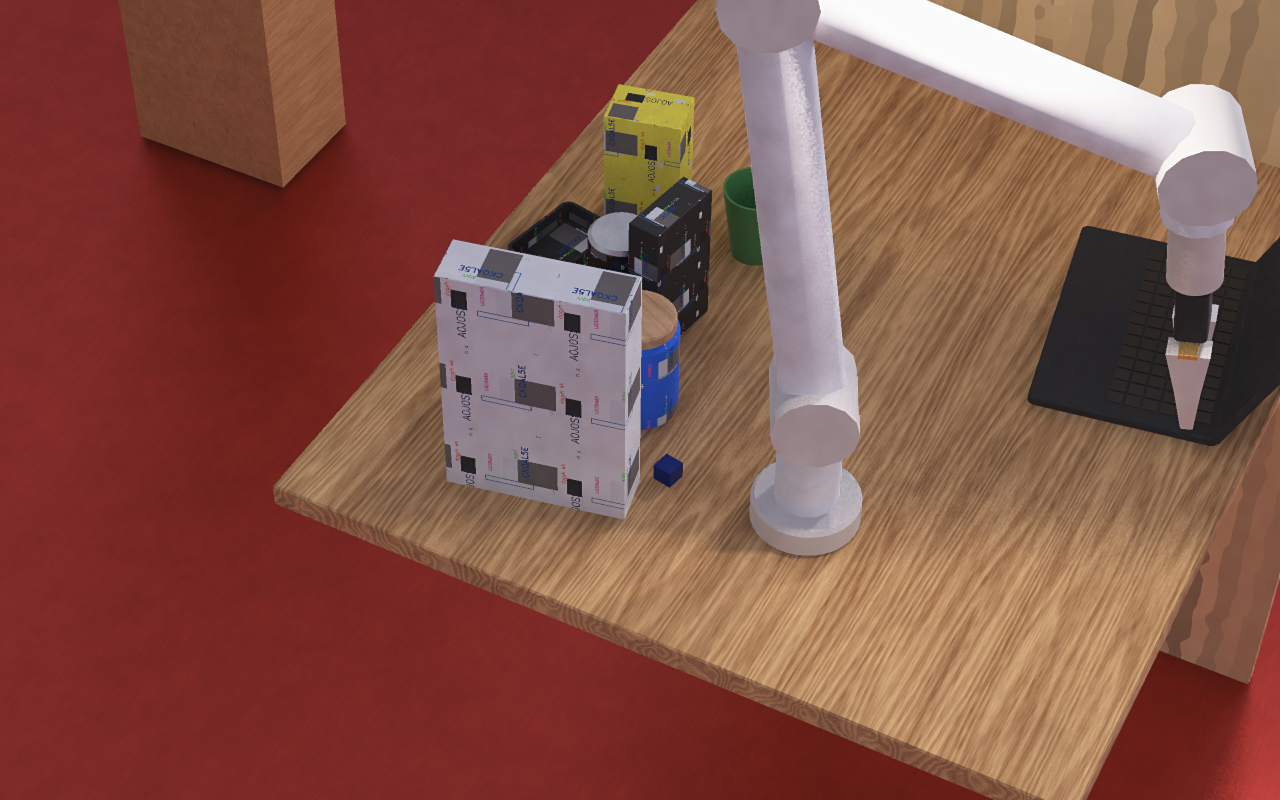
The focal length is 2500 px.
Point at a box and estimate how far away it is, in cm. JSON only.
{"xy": [645, 146], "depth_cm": 282.9}
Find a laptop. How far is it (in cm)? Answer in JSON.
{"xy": [1133, 328], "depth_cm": 278.9}
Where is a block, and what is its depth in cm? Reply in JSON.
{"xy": [668, 470], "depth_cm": 261.3}
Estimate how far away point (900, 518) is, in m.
2.60
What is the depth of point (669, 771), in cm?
348.7
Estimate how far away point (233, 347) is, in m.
4.09
